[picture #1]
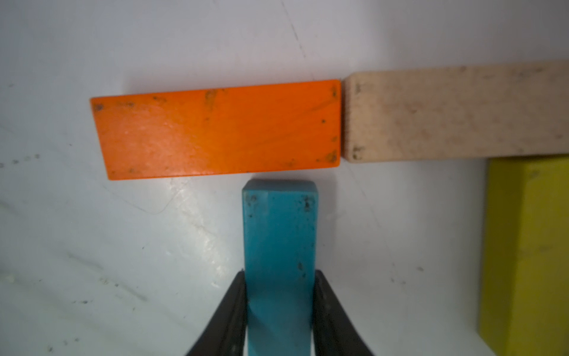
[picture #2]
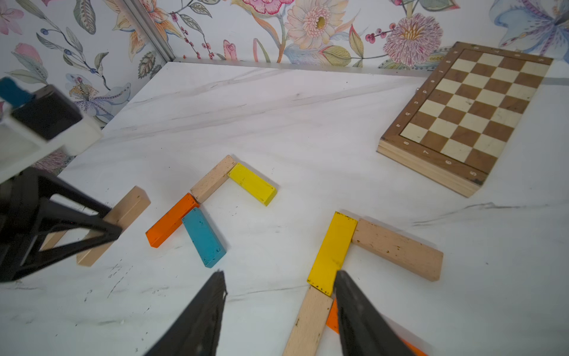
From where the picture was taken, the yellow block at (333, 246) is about 24.6 cm away.
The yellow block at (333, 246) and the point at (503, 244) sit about 18.2 cm from each other.
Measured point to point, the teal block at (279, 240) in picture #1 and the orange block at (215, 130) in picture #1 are 4.4 cm apart.
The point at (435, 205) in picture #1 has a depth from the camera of 9.0 cm.
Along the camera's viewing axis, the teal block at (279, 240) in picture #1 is 7.4 cm out.
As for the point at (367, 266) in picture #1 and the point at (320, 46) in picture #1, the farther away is the point at (367, 266) in picture #1.
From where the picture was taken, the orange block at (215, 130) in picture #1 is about 7.1 cm away.
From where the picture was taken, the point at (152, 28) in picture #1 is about 7.6 cm away.
